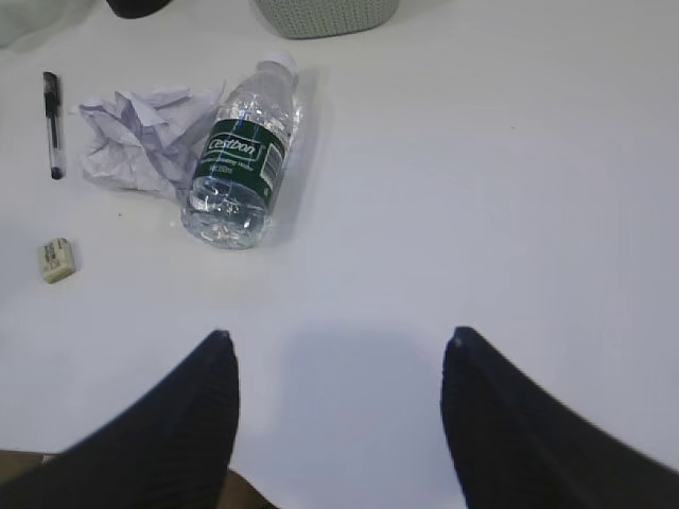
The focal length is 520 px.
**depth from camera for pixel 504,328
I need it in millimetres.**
333 millimetres

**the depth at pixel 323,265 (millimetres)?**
381 millimetres

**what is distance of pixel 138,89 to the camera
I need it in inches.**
20.4 inches

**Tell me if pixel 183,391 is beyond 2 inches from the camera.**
yes

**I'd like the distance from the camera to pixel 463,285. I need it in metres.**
0.352 metres

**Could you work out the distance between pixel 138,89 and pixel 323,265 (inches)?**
11.3 inches

